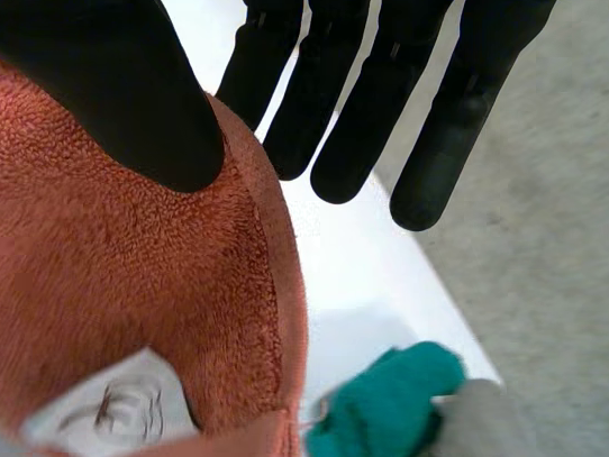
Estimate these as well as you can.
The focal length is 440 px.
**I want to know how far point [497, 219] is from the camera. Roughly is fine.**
591 mm

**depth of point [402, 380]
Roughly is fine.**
333 mm

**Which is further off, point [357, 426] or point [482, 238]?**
point [482, 238]

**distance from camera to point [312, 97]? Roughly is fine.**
134 mm

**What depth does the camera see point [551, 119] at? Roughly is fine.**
540 mm

